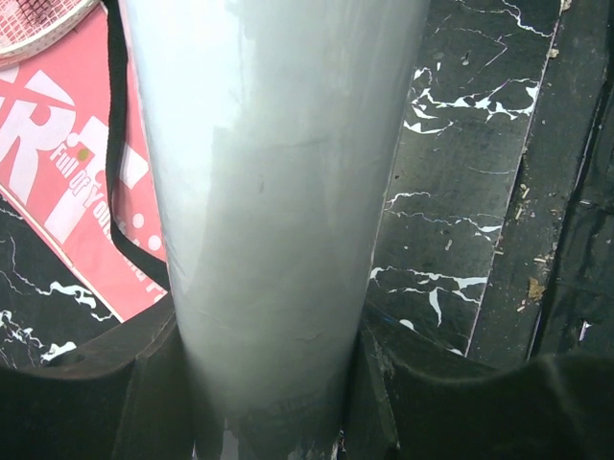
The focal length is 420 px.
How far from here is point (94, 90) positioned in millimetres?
348

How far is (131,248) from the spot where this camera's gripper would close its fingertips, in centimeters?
20.2

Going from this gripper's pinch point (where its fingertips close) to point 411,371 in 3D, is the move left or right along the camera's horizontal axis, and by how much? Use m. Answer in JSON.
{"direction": "right", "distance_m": 0.030}

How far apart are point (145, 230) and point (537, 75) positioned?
292 mm

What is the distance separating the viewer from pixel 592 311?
254mm

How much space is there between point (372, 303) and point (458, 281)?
0.06 meters

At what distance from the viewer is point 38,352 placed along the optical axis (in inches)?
13.26

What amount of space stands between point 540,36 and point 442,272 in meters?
0.17

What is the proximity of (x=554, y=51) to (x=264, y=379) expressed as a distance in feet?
0.97

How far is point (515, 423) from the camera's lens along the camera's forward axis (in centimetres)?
4.3

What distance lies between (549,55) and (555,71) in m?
0.01

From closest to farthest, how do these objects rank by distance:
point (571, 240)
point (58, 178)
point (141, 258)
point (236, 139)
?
1. point (236, 139)
2. point (571, 240)
3. point (141, 258)
4. point (58, 178)

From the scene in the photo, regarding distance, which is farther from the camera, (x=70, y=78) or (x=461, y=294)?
(x=70, y=78)

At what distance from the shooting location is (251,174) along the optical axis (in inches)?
2.55

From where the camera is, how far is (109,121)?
1.105ft

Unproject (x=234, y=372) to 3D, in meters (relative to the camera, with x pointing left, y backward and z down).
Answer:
(0.016, -0.088, 0.031)

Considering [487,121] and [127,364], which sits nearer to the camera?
[127,364]

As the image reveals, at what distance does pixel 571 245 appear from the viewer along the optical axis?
0.26 metres

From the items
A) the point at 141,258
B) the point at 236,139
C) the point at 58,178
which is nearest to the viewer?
the point at 236,139

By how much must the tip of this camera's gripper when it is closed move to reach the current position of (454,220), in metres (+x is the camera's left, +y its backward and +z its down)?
(-0.108, -0.127, -0.025)

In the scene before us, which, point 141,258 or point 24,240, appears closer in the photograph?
point 141,258

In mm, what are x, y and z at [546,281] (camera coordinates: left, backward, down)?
(-146, -265, 32)

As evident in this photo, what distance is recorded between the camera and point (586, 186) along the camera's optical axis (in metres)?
0.27

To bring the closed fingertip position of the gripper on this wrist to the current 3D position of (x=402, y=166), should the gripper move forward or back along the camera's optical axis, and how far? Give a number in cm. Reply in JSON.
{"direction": "forward", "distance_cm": 14.0}

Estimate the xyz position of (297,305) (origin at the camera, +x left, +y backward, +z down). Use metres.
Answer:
(0.002, -0.080, 0.014)

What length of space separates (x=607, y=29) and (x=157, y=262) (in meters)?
0.34

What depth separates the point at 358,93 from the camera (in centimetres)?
6.3
